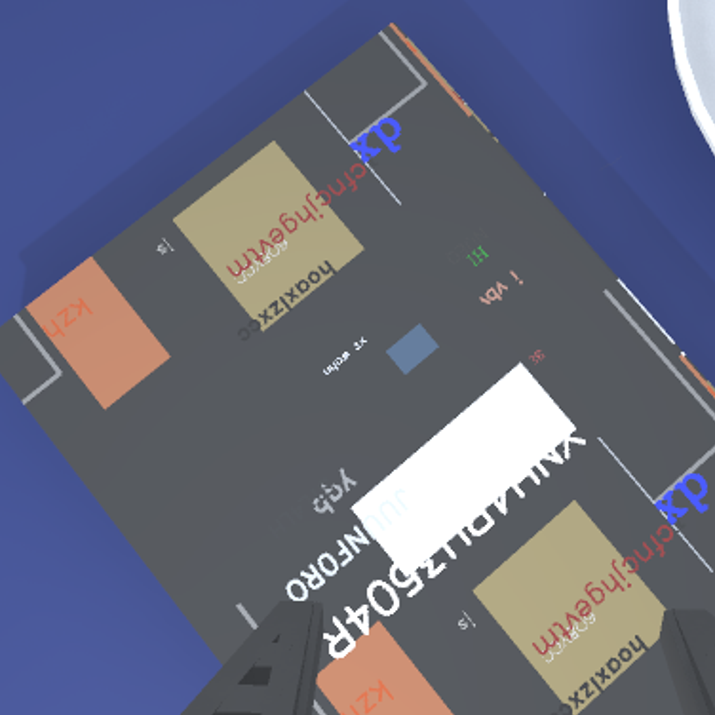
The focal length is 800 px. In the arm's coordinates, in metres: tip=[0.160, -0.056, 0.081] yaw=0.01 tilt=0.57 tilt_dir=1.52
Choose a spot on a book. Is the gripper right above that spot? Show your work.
Book: pixel (430, 455)
Going straight down, the gripper lands at: (438, 495)
Error right in the picture ≈ -0.003 m
Error up in the picture ≈ 0.011 m
Picture right, in the arm's axes = (cos(yaw), sin(yaw)) = (cos(0.01), sin(0.01)) = (1.000, 0.010)
Picture up, in the arm's axes = (-sin(yaw), cos(yaw)) = (-0.010, 1.000)
Move = error right * picture right + error up * picture up = -0.003 * (1.000, 0.010) + 0.011 * (-0.010, 1.000) = (-0.003, 0.011) m
Target = tip + move = (0.160, -0.056) + (-0.003, 0.011) = (0.157, -0.045) m
Distance to move = sqrt((-0.003)^2 + 0.011^2) = 0.011 m
Lined up (within 0.02 m)? 0.011 < 0.02, so yes
